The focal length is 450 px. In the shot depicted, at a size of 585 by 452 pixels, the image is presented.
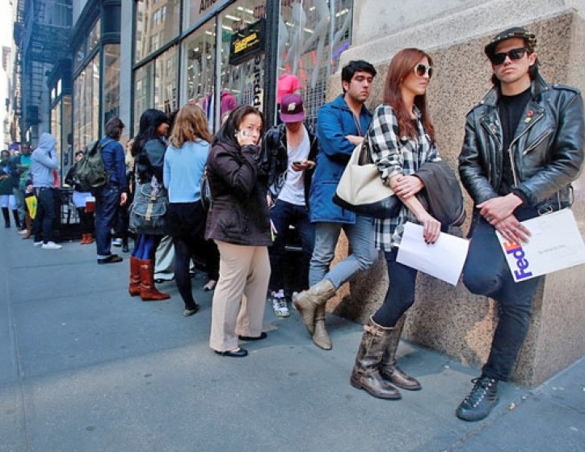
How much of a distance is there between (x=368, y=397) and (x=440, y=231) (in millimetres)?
1048

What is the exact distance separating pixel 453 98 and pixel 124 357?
9.51ft

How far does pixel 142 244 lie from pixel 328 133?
2.39m

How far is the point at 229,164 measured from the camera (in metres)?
2.94

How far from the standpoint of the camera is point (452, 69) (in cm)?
310

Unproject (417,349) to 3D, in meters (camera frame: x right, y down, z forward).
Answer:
(0.91, 0.90, 3.31)

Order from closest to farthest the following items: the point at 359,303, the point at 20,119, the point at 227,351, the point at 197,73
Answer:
the point at 227,351, the point at 359,303, the point at 197,73, the point at 20,119

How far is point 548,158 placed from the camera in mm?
2221

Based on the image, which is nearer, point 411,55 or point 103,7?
point 411,55

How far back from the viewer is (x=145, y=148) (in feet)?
14.6

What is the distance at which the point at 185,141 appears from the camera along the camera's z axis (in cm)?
395

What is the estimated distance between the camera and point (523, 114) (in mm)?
2258

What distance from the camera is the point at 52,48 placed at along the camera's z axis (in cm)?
2398

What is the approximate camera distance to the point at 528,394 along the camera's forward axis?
8.71 ft

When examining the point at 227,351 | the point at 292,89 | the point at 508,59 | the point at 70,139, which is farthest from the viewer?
the point at 70,139

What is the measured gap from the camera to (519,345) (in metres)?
2.40

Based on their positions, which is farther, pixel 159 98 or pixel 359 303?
pixel 159 98

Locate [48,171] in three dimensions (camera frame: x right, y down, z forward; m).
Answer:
(-4.23, -0.95, 7.87)

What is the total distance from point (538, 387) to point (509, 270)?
0.93 metres

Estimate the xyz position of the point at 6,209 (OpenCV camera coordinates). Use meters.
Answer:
(-7.25, -0.42, 11.50)

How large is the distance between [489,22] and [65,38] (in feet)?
80.4

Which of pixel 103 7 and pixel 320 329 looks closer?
pixel 320 329

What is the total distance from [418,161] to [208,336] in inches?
83.8
